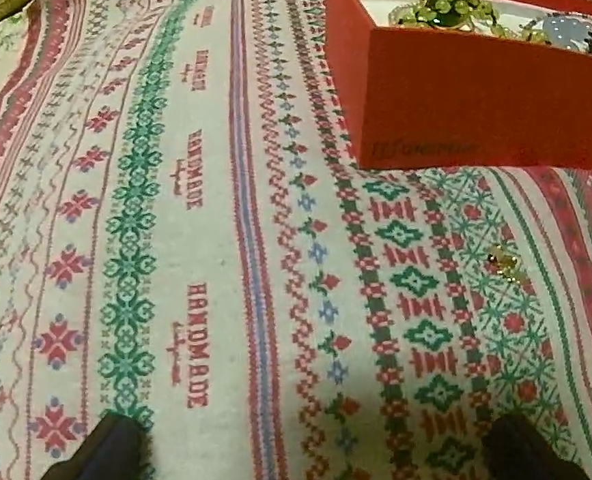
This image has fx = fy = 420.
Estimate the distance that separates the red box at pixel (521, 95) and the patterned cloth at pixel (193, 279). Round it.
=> The distance from the red box at pixel (521, 95) to the patterned cloth at pixel (193, 279) is 13 cm.
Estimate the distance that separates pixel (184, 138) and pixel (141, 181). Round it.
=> The distance from pixel (184, 138) to pixel (141, 181) is 3 cm.
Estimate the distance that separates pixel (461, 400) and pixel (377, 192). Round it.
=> The distance from pixel (461, 400) to pixel (377, 192) is 8 cm.
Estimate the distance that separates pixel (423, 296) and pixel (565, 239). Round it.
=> The distance from pixel (423, 296) to pixel (565, 239) is 6 cm.
